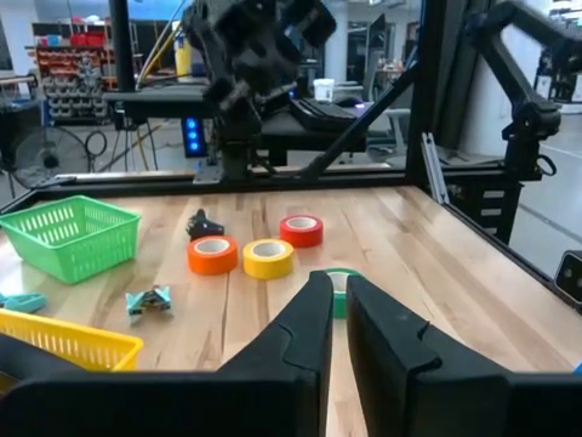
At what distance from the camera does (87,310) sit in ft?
1.36

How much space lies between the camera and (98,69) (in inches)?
134.97

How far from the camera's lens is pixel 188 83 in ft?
3.68

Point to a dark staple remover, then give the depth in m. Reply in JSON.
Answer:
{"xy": [204, 225], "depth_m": 0.561}

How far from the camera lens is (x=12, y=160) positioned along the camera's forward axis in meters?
2.60

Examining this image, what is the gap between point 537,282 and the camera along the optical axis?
45.6 cm

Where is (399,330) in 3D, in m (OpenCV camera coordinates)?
(0.020, 0.021, 0.071)

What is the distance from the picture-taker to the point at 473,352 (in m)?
0.06

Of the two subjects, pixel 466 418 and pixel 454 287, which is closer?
pixel 466 418

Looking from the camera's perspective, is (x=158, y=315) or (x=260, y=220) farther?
(x=260, y=220)

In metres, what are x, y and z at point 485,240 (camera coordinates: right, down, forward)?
(0.281, 0.032, 0.555)

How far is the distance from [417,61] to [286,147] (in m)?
0.36

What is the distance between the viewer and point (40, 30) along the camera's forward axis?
11.273 ft

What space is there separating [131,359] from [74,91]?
3816 millimetres

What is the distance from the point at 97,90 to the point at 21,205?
3.27 meters

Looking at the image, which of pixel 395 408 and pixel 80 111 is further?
pixel 80 111

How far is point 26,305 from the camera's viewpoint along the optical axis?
15.76 inches

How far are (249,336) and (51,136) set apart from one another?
2.86 metres
